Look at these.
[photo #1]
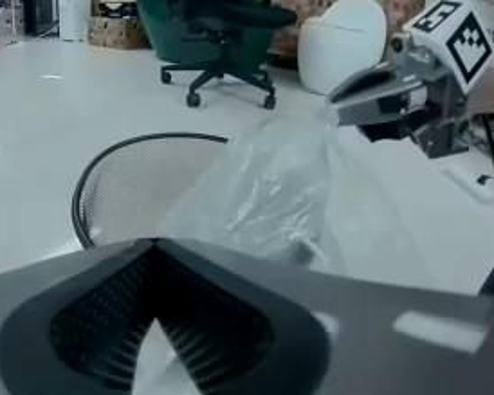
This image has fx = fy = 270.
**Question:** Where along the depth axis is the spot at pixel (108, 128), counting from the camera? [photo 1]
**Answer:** That's 0.85 meters.

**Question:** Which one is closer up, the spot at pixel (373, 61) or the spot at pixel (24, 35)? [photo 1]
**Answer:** The spot at pixel (373, 61) sits closer.

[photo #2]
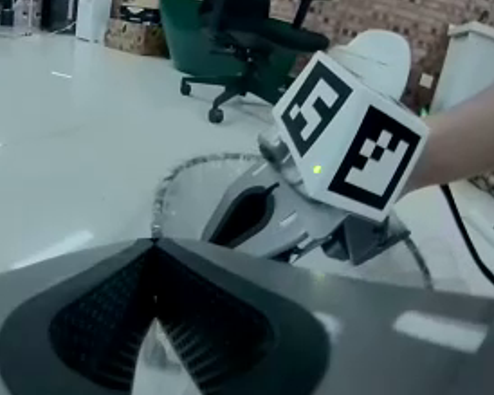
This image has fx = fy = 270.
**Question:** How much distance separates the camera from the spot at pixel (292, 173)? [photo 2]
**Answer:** Its depth is about 0.20 meters.

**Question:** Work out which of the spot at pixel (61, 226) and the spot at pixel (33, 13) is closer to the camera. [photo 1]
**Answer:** Closer: the spot at pixel (61, 226)

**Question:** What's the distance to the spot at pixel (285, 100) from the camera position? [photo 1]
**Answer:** The depth is 1.45 meters.

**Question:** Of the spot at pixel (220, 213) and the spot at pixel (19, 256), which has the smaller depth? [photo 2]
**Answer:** The spot at pixel (220, 213) is nearer.

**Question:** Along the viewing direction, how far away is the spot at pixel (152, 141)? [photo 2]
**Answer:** Its depth is about 0.84 meters.

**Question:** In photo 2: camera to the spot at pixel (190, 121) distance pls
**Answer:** Somewhere near 1.07 meters.

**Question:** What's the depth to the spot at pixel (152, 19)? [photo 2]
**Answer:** That's 1.98 meters.

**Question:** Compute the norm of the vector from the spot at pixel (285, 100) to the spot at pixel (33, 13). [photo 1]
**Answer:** About 3.50 meters apart.

